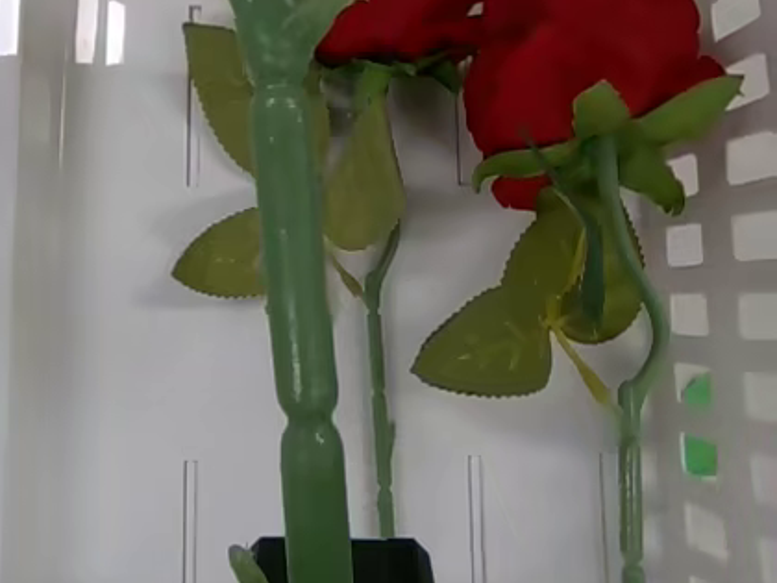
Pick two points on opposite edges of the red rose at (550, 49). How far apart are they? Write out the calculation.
Real size ≈ 7.3 cm
Endpoints: (466, 78), (692, 3)
Size in the image = √((692 − 466)² + (78 − 3)²) = 238 px
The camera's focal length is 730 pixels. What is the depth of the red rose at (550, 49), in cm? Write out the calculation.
Distance from the camera = focal length × real size ÷ size in the image = 730 × 7.3 ÷ 238 = 22.4 cm
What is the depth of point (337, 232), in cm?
25.8
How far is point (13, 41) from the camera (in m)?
0.259
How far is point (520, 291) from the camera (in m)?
0.228
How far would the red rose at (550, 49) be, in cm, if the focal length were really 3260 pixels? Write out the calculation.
Distance from the camera = focal length × real size ÷ size in the image = 3260 × 7.3 ÷ 238 = 100.0 cm
